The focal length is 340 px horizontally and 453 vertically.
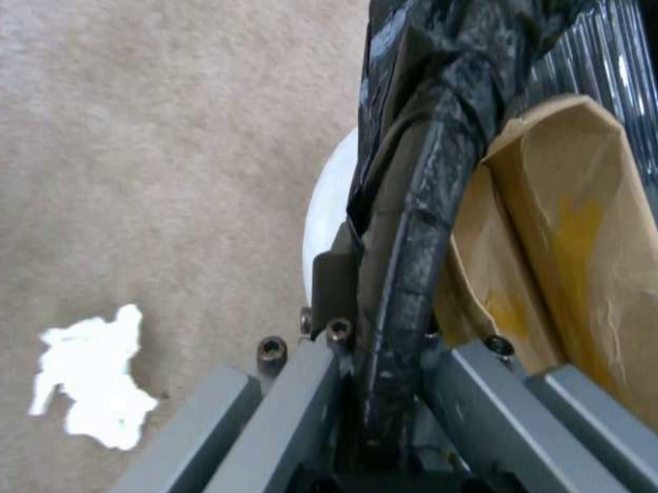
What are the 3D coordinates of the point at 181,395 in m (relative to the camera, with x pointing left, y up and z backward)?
(0.156, -0.118, -0.361)

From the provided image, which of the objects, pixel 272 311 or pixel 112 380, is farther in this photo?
pixel 272 311

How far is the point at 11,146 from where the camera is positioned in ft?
1.090

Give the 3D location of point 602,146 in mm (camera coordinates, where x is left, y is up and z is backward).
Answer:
(-85, 23, -106)

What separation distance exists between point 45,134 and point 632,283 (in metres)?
0.461

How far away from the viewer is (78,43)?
0.371 metres

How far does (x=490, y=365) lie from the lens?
0.084m

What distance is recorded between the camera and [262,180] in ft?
1.446

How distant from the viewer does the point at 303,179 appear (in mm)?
466

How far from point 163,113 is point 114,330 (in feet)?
0.625

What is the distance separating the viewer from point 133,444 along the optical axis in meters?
0.328

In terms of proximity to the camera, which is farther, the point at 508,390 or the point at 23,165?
the point at 23,165

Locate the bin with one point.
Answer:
[331, 205]

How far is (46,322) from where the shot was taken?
322mm

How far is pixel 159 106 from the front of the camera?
1.307 feet

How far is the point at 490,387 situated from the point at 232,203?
14.95 inches

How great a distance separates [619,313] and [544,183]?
3.9 cm

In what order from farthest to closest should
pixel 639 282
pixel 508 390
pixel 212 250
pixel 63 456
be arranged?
pixel 212 250
pixel 63 456
pixel 639 282
pixel 508 390
